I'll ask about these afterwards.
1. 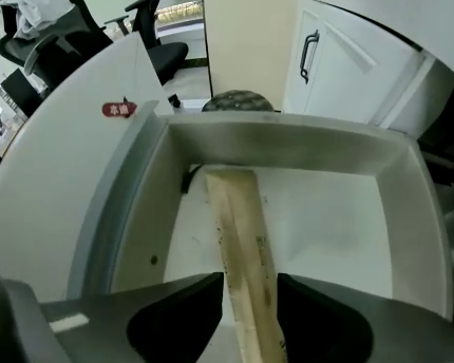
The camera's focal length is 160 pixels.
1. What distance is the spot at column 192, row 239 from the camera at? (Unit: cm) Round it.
14
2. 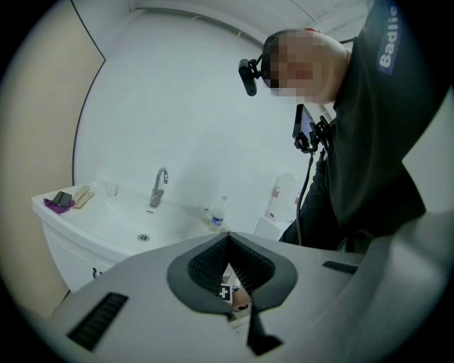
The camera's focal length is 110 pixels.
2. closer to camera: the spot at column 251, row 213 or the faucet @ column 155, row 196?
faucet @ column 155, row 196
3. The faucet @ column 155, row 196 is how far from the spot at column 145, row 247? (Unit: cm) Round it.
30
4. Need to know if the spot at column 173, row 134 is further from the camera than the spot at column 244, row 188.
No
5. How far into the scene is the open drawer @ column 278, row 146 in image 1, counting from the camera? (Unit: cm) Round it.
13
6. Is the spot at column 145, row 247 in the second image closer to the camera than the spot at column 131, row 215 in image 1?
No
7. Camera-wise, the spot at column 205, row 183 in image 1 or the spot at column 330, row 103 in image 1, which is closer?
spot at column 205, row 183 in image 1
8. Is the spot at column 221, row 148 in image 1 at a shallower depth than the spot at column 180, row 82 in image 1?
Yes
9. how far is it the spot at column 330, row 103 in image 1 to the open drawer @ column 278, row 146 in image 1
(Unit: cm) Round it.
18
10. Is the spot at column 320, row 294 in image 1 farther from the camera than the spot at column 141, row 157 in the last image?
No
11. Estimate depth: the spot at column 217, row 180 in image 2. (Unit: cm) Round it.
83
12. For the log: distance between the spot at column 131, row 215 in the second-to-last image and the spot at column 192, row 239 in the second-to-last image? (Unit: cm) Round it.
6
